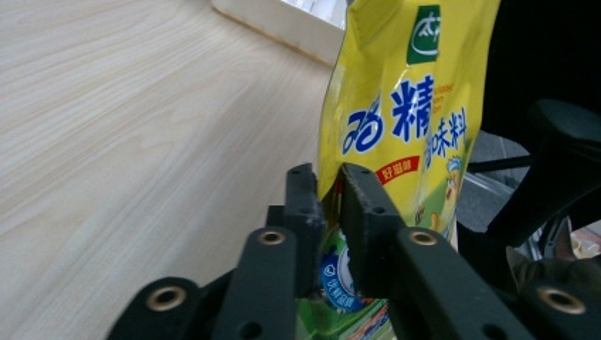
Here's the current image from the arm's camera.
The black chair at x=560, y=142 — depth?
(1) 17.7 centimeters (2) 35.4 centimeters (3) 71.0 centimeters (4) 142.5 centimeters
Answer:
2
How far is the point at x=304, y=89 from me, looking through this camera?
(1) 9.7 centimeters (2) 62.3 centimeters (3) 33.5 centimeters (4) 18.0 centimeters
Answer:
3
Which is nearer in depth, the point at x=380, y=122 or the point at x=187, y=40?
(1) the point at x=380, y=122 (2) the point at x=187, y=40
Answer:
1
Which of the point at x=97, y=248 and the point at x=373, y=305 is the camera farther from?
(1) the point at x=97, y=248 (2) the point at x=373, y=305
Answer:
1
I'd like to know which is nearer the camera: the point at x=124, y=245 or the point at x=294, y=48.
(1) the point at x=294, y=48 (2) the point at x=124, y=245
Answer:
2
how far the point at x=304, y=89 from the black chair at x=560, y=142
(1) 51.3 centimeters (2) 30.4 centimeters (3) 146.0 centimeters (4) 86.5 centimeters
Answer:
2
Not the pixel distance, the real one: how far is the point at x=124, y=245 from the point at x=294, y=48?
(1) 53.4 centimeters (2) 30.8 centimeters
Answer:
2
